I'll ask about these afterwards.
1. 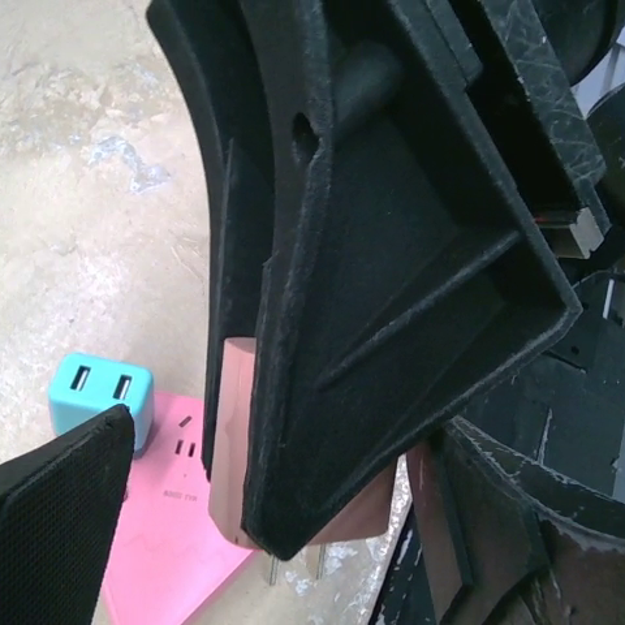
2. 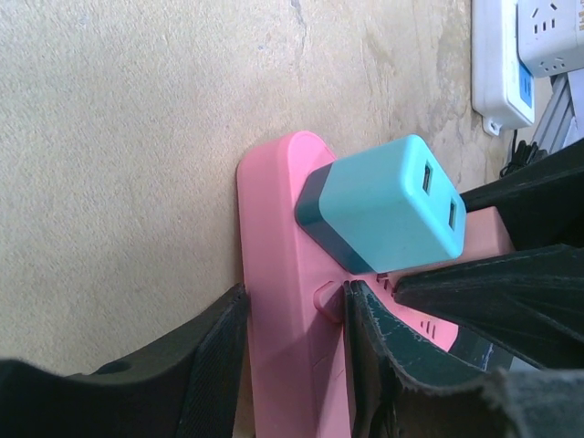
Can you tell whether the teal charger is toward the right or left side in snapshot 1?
left
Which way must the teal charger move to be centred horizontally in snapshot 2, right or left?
left
